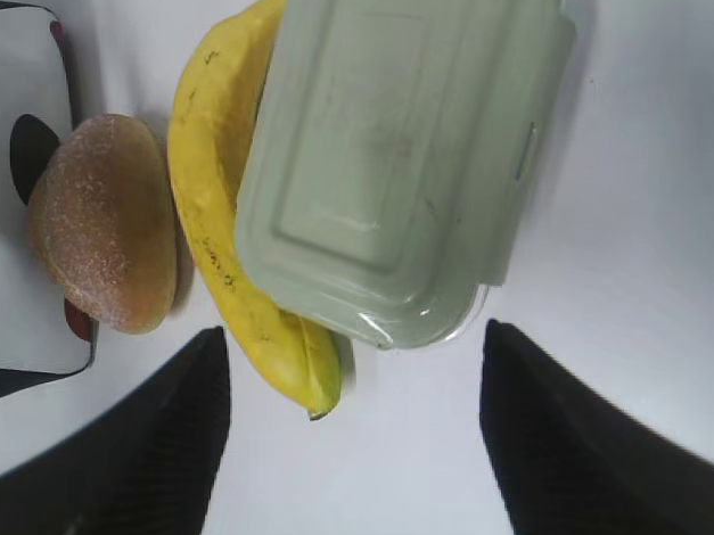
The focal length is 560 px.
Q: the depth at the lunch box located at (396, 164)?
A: about 17.7 cm
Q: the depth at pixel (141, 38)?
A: about 33.0 cm
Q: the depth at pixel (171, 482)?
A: about 8.8 cm
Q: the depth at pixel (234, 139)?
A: about 25.7 cm
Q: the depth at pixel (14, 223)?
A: about 28.9 cm
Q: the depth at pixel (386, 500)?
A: about 24.5 cm
